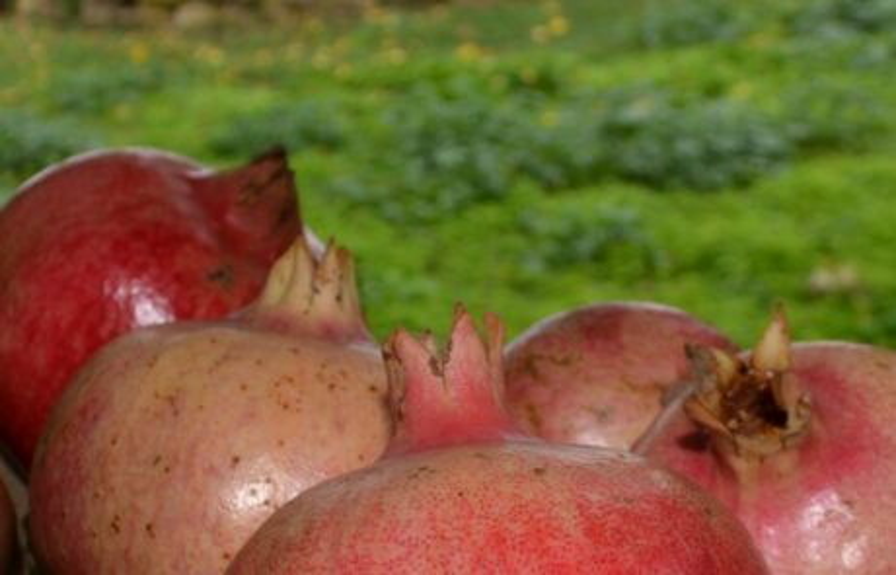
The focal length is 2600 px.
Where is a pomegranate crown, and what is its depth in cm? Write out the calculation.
Pixel: (750, 396)
Edges: (746, 460), (778, 306)
Size in the image = sqrt((778 - 746)**2 + (460 - 306)**2) = 157 px
Physical size ~ 3.9 cm
Distance from the camera = focal length * physical size / size in the image = 2600 * 3.9 / 157 = 64.6 cm
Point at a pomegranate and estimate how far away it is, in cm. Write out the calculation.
Pixel: (600, 371)
Edges: (507, 404), (715, 330)
Size in the image = sqrt((715 - 507)**2 + (404 - 330)**2) = 221 px
Physical size ~ 6.4 cm
Distance from the camera = focal length * physical size / size in the image = 2600 * 6.4 / 221 = 75.3 cm
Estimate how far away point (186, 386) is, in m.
0.666
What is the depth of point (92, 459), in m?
0.670
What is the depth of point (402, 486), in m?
0.583
